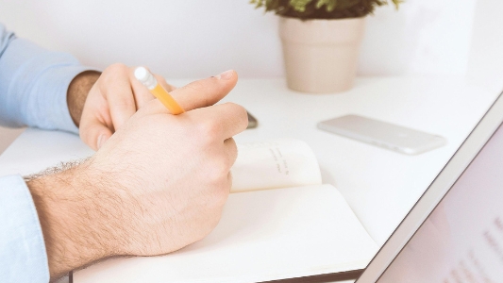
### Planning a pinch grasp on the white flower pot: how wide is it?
8.9cm

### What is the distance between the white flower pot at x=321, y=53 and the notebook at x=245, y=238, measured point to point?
39.2cm

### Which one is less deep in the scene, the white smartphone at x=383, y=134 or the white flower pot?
the white smartphone

